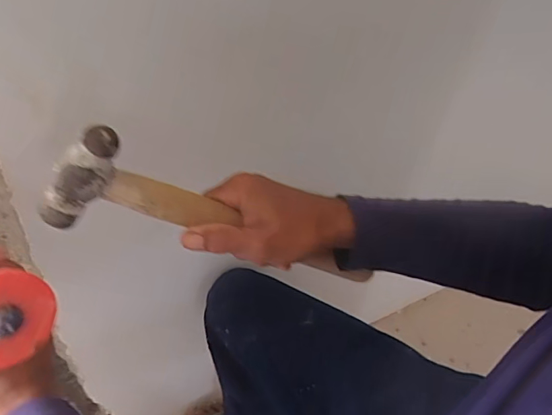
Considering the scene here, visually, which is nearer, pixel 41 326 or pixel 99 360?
pixel 41 326

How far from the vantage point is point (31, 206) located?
1.571 feet

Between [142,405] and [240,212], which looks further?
[142,405]

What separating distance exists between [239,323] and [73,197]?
33.0 cm

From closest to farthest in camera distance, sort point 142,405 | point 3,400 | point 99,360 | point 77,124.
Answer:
point 3,400 → point 77,124 → point 99,360 → point 142,405

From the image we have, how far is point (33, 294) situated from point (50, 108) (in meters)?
0.160

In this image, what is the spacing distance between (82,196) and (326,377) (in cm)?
38.0

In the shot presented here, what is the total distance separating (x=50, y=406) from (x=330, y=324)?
350 millimetres

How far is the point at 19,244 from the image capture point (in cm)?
52.1

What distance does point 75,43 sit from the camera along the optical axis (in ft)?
1.249

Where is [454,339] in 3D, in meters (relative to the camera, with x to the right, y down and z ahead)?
(0.425, 0.314, 1.100)

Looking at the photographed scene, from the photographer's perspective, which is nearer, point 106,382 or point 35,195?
point 35,195

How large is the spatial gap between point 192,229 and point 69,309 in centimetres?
32.9

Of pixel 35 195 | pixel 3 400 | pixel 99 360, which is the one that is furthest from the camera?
pixel 99 360

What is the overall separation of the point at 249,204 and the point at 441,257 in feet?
0.642

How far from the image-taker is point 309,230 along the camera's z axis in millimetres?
391

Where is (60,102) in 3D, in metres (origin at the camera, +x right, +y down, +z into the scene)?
(-0.190, -0.093, 0.406)

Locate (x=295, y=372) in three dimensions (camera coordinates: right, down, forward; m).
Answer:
(0.024, 0.207, 0.577)

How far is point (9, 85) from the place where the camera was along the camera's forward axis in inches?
14.84

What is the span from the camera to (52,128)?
0.417 metres

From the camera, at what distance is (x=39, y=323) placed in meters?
0.375

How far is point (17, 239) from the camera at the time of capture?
1.687 feet

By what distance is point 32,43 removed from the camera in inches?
14.43
